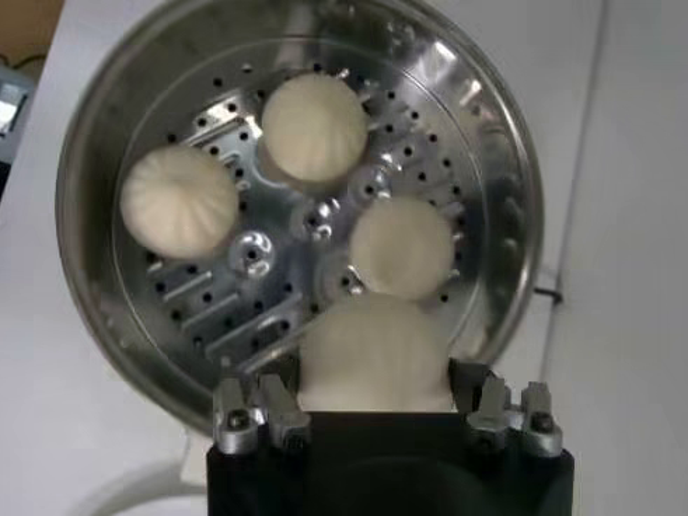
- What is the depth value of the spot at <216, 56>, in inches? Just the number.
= 13.4
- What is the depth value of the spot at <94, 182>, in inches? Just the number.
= 11.2
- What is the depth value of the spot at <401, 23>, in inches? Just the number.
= 12.5
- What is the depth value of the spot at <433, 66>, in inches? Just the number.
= 13.3
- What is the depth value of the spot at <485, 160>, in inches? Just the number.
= 13.7
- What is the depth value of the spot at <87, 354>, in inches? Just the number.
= 18.0
